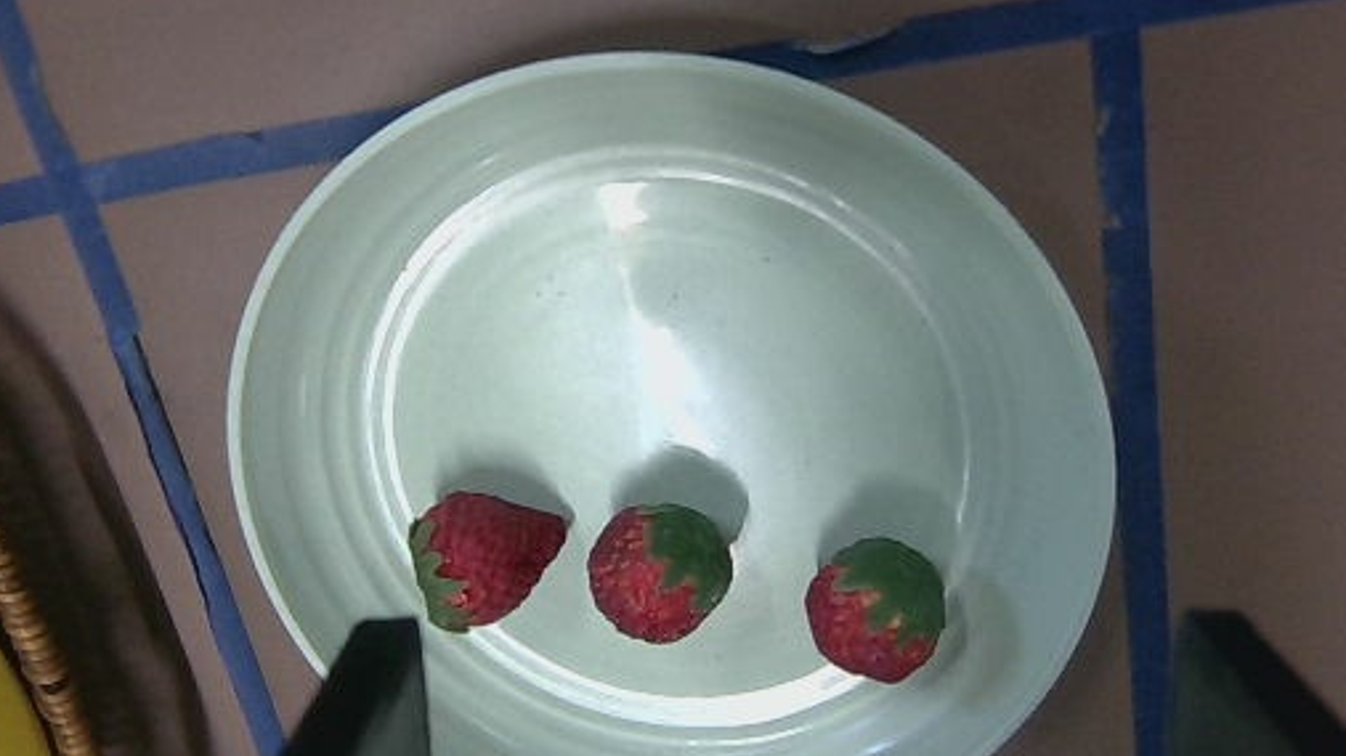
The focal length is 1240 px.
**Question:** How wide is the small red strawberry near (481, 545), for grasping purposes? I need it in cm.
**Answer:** 3.0

